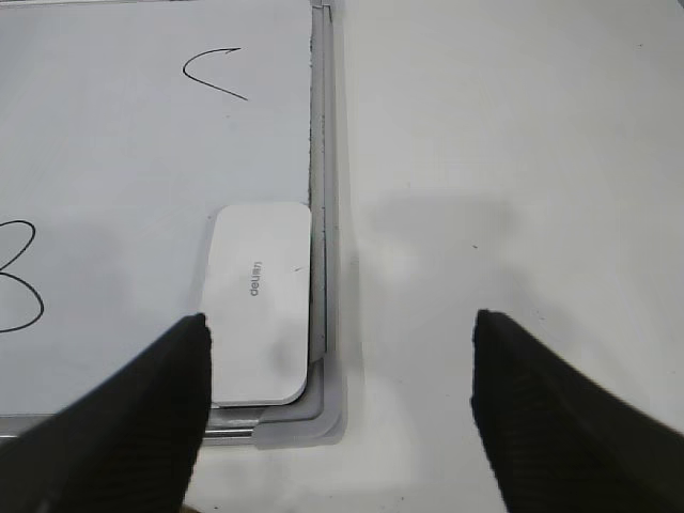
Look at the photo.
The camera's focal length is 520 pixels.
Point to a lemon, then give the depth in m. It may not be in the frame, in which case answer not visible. not visible
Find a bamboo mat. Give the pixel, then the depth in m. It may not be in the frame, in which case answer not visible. not visible
